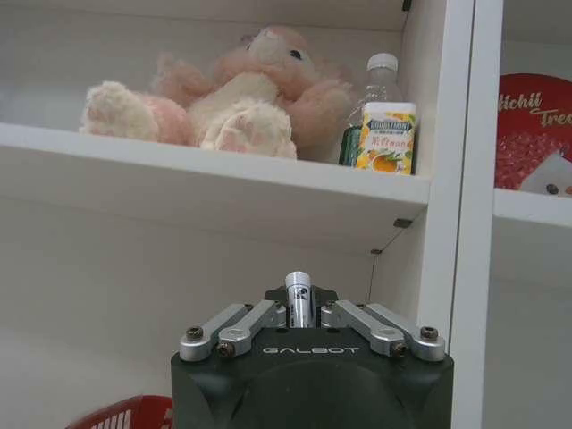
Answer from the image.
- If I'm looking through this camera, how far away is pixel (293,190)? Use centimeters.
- 23.9 cm
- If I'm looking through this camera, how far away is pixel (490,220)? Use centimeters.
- 20.8 cm
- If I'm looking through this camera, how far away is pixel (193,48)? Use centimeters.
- 55.5 cm
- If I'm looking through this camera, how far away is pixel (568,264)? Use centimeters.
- 28.8 cm
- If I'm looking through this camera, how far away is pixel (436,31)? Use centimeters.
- 26.9 cm
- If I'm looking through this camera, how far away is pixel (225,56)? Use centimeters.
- 44.4 cm
